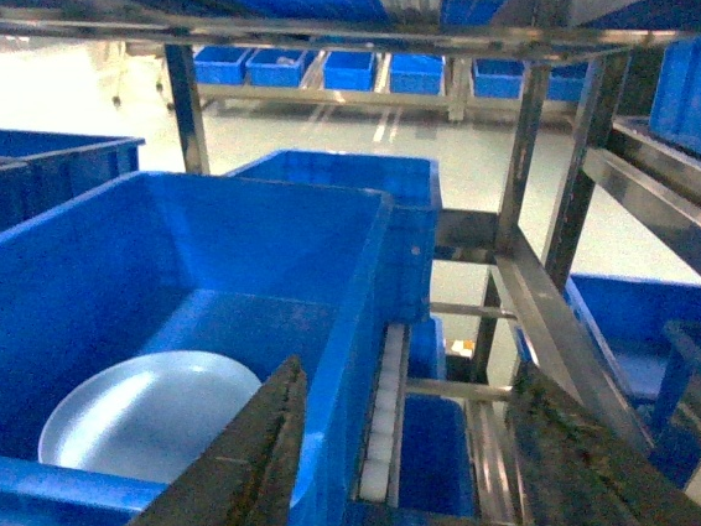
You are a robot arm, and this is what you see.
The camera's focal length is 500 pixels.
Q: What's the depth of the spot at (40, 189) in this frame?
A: Close to 32.0 inches.
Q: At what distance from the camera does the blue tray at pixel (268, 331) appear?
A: The depth is 23.9 inches.
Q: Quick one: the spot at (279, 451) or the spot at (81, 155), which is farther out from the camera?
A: The farther one is the spot at (81, 155).
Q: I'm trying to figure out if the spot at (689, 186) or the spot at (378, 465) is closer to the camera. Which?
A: It's the spot at (378, 465).
